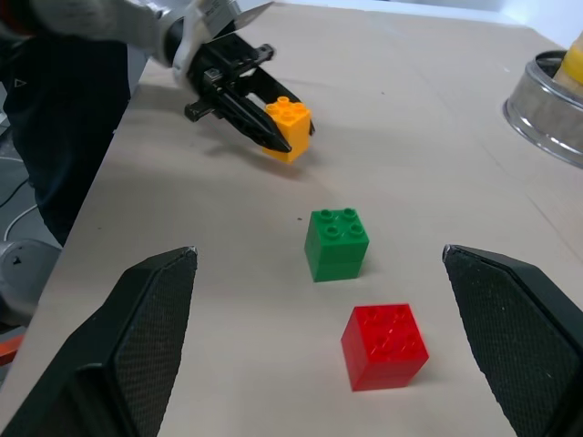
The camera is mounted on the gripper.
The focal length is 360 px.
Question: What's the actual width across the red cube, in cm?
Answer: 4.3 cm

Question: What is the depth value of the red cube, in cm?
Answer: 17.4 cm

